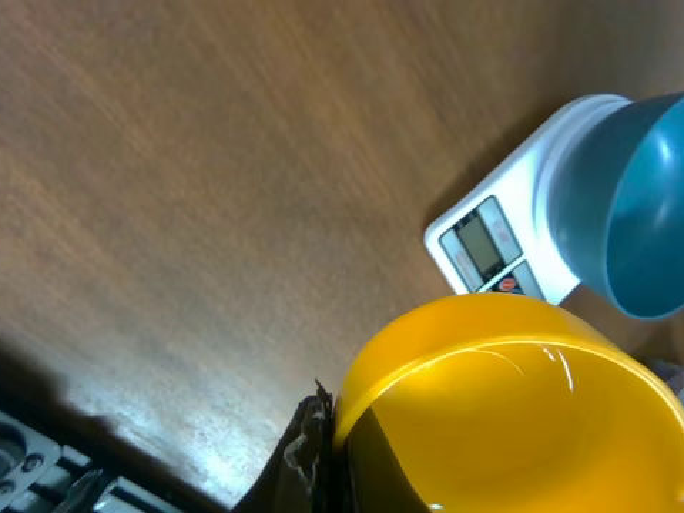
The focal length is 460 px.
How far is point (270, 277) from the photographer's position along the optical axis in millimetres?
315

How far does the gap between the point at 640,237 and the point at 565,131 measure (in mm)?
127

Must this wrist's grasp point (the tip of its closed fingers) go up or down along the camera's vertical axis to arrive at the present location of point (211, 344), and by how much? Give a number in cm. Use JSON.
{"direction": "down", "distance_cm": 2.5}

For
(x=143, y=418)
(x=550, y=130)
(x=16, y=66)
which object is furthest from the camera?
(x=550, y=130)

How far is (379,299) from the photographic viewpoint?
14.18 inches

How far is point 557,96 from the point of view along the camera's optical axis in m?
0.37

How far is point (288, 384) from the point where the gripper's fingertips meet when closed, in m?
0.26

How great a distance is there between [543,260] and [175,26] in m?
0.32

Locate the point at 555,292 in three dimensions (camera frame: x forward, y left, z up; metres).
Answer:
(0.413, -0.191, -0.033)

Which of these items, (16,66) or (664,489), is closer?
(664,489)

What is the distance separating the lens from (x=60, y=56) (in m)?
0.23

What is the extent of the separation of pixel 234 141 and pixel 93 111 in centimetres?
7.5

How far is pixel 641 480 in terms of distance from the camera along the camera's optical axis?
0.10 m

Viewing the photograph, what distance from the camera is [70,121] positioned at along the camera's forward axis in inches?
9.38

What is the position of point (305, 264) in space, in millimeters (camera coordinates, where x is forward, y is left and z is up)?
(323, 25, -5)

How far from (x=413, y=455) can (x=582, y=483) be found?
0.04 m

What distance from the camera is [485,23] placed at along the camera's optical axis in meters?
0.33

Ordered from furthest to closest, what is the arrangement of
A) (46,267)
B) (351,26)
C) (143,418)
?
(143,418)
(351,26)
(46,267)

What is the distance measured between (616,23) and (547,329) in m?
0.41

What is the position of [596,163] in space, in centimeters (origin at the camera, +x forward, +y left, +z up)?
(30.6, -17.0, 6.2)

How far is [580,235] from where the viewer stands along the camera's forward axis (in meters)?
0.32

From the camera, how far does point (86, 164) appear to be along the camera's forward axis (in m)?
0.25

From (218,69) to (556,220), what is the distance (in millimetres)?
258

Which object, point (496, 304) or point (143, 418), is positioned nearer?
point (496, 304)

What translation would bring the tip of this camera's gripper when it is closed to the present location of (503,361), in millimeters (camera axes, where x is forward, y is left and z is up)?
(12, -38, 9)

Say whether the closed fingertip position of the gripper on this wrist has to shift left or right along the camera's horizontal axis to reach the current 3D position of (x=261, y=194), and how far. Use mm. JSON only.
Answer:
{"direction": "left", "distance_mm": 51}
